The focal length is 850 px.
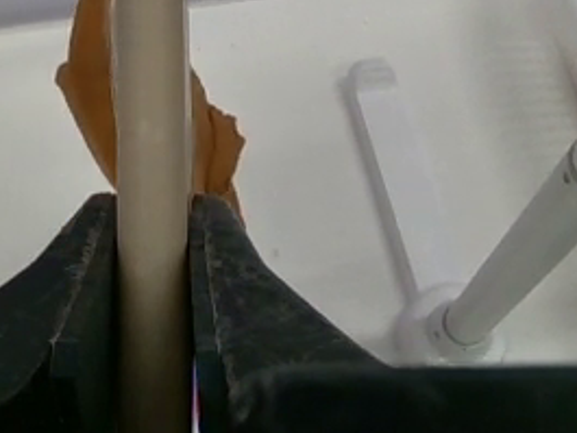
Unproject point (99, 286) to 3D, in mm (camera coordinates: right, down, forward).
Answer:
(-23, 8, 104)

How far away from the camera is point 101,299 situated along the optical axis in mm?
105

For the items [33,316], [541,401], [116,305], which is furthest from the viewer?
[116,305]

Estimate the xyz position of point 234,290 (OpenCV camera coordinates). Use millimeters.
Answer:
(-6, 8, 99)

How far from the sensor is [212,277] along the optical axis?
0.338 ft

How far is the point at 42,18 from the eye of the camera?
0.585 m

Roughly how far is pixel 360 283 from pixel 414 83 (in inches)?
5.93

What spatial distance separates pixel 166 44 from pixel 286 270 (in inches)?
16.69

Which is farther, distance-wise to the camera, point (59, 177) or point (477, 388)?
point (59, 177)

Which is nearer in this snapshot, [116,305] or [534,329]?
[116,305]

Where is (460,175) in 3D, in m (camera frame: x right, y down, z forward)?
(0.111, -0.028, 0.572)

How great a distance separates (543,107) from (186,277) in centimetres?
52.1

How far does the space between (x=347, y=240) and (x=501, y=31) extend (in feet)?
0.659

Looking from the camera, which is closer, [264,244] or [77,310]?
[77,310]

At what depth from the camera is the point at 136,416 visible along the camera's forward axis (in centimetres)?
11.3

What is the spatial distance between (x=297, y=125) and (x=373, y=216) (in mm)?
80

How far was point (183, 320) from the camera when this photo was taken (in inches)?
4.63

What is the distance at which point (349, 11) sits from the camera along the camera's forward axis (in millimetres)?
613

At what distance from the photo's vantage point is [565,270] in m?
0.554

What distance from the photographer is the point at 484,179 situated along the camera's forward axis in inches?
22.55

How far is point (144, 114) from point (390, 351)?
426mm

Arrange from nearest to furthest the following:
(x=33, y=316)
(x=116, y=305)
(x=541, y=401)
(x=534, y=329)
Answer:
(x=541, y=401), (x=33, y=316), (x=116, y=305), (x=534, y=329)

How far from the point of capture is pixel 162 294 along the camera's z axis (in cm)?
11.6
